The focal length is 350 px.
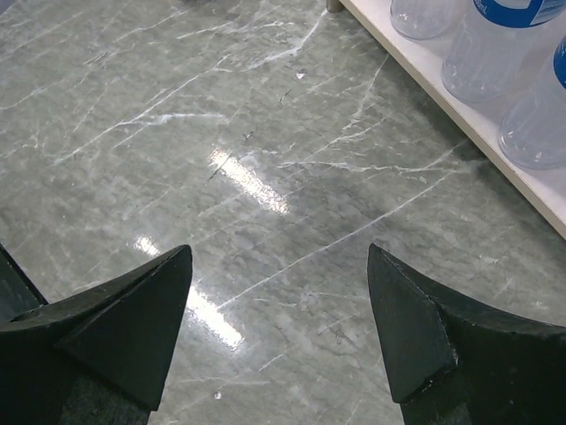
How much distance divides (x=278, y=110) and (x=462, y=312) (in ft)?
1.29

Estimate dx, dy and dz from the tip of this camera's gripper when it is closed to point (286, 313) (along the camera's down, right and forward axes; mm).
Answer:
(90, 3, 216)

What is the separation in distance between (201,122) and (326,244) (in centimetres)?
22.8

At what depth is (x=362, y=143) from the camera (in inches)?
15.97

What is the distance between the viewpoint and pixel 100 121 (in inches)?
18.83

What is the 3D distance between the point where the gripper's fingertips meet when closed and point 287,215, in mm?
247

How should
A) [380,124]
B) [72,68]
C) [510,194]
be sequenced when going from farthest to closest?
1. [72,68]
2. [380,124]
3. [510,194]

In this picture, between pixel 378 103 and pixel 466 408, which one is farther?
pixel 378 103

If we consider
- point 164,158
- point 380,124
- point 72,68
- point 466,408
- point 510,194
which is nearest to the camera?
point 466,408

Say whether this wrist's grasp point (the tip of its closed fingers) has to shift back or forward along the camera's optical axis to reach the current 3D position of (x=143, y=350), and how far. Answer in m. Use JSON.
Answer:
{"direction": "back", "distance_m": 0.048}

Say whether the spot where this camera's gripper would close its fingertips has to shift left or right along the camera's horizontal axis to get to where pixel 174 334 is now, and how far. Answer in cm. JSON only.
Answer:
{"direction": "left", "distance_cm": 3.7}

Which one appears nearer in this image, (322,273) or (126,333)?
(126,333)

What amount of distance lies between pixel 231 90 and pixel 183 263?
14.45 inches

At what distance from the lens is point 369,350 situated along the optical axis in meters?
0.34

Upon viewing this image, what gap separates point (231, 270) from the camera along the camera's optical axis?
0.39 metres

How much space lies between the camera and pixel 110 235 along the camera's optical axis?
425mm

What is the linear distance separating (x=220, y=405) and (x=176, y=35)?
484 mm

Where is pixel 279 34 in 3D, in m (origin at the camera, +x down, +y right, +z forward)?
(-0.239, -0.014, 0.470)

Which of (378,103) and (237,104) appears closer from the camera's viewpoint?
(378,103)

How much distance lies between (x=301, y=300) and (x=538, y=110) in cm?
26.6

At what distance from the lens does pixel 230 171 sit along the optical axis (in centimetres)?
42.3

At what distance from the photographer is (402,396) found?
101 millimetres

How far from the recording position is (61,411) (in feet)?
0.23

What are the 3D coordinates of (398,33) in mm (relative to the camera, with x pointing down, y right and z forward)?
(-188, 115, 365)

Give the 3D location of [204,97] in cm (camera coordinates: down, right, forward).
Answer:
(-15.0, -11.3, 46.0)

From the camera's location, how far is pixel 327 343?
351 mm
